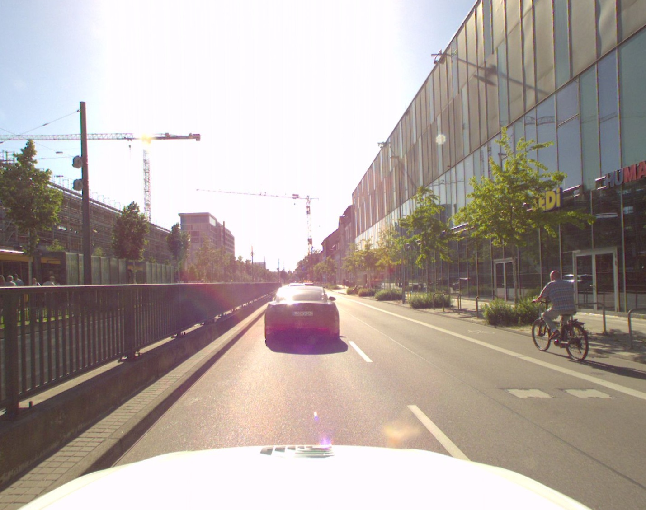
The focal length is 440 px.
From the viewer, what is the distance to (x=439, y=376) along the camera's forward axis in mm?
7188

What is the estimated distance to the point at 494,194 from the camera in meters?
15.2

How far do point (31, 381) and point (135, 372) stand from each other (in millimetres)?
1945

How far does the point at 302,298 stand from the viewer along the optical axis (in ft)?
35.4

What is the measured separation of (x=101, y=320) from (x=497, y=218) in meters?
13.6

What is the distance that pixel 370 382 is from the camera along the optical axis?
6.59m

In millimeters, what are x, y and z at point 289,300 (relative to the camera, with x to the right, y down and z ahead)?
(-864, 1114, 10732)

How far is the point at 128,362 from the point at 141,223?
2099 cm

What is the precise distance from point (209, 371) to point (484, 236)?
13.1 m

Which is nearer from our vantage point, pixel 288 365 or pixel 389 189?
pixel 288 365

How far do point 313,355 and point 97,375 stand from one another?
5003mm

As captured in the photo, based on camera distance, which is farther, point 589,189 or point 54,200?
point 589,189

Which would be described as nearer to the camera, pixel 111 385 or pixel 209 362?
pixel 111 385

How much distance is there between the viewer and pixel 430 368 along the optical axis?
7747 mm

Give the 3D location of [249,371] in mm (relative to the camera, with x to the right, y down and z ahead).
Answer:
(-1278, 1982, 7371)

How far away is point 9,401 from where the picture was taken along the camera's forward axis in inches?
124

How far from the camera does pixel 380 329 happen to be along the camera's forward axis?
46.6 ft

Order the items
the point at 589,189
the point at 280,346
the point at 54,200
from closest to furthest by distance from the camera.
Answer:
the point at 280,346 → the point at 54,200 → the point at 589,189

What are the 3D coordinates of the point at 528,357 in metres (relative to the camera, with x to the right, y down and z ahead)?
(4.05, 2.05, 8.96)

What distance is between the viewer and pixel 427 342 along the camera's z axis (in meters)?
11.1

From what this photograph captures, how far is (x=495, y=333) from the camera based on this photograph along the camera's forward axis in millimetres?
13142

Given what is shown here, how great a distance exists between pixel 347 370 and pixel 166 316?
329 centimetres

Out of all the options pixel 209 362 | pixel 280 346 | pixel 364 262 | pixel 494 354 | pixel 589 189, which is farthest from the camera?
pixel 364 262
